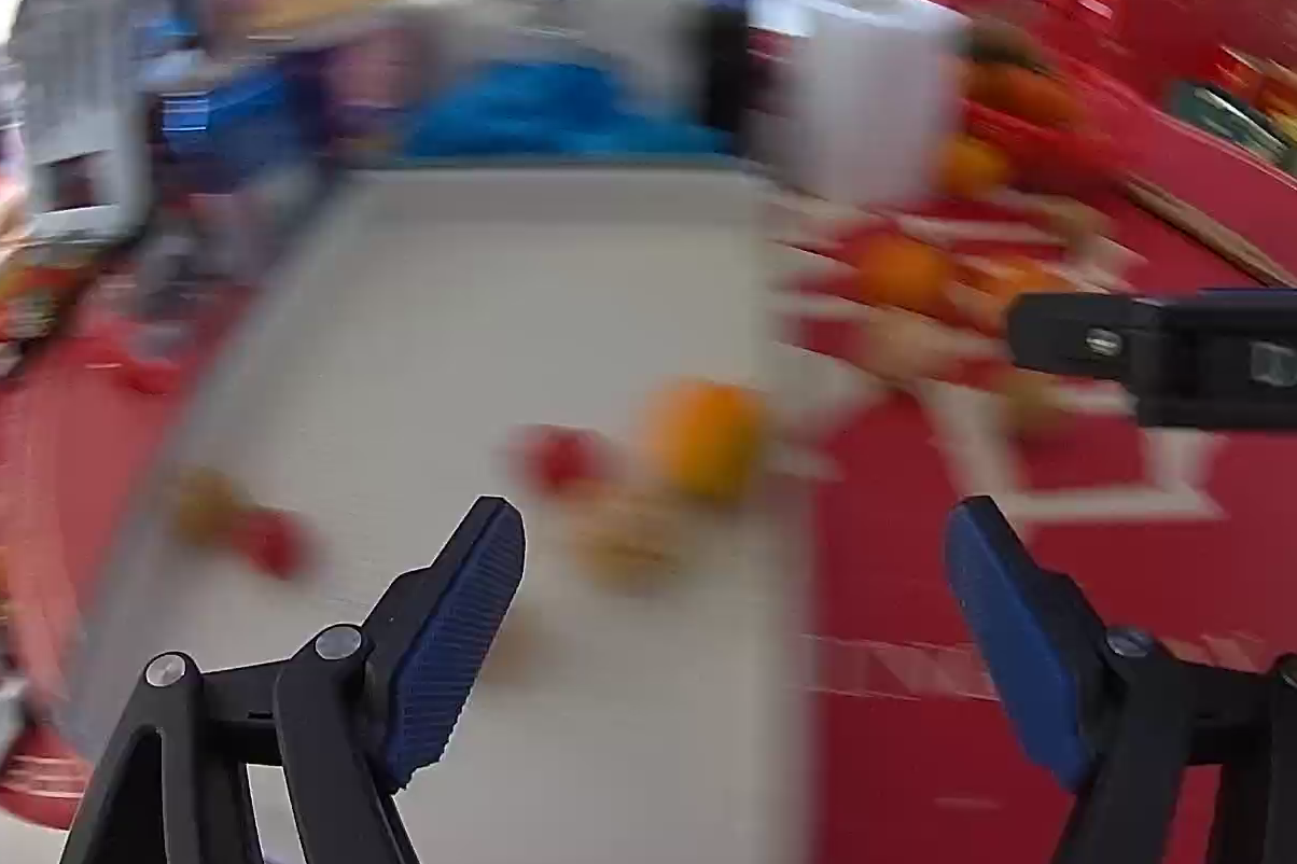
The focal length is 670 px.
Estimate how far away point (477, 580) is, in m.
0.089
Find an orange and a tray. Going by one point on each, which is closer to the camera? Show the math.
Orange: at (703, 427), depth ~ 18.6 cm
Tray: at (614, 802), depth ~ 13.3 cm
Depths: 13.3 < 18.6
Answer: tray
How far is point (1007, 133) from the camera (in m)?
0.316
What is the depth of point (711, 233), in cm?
30.4
